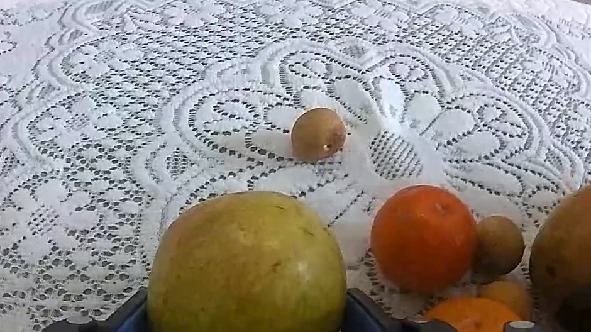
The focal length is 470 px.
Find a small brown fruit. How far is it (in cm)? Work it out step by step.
Location: (317, 134)
Endpoints: (291, 147), (342, 122)
Size in the image = √((342 − 291)² + (147 − 122)²) = 57 px
Actual size ≈ 2.8 cm
Depth = focal length × actual size ÷ size in the image = 470 × 2.8 ÷ 57 = 23.1 cm
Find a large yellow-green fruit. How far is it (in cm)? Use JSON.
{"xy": [248, 285], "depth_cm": 11.8}
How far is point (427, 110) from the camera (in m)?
0.271
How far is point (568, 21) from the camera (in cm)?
39.8
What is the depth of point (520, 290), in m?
0.163
